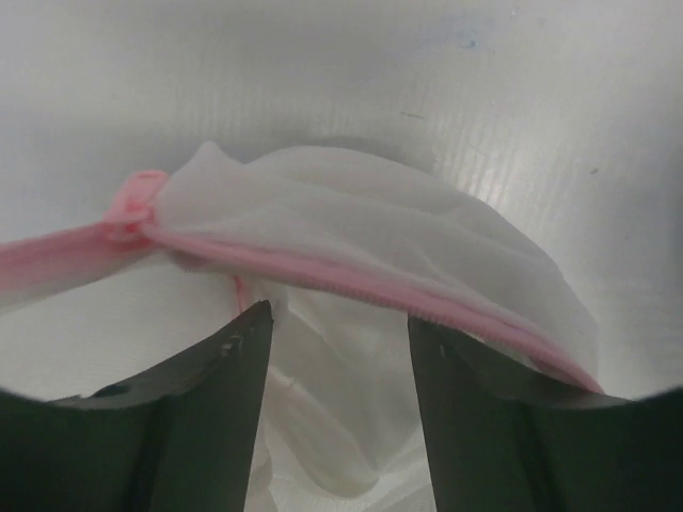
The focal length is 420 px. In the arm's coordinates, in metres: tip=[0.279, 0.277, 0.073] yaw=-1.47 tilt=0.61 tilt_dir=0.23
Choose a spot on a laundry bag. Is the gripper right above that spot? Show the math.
Laundry bag: at (354, 240)
Where the gripper would land: (351, 264)
Error right in the picture ≈ 0.001 m
Error up in the picture ≈ 0.014 m
Picture right, in the arm's axes = (cos(yaw), sin(yaw)) = (cos(-1.47), sin(-1.47)) = (0.101, -0.995)
Picture up, in the arm's axes = (-sin(yaw), cos(yaw)) = (0.995, 0.101)
Move = error right × picture right + error up × picture up = 0.001 × (0.101, -0.995) + 0.014 × (0.995, 0.101) = (0.014, 0.000) m
Target = tip + move = (0.279, 0.277) + (0.014, 0.000) = (0.293, 0.277) m
Length of the move = √(0.014² + 0.000²) = 0.014 m
Lined up (within 0.02 m)? 0.014 < 0.02, so yes
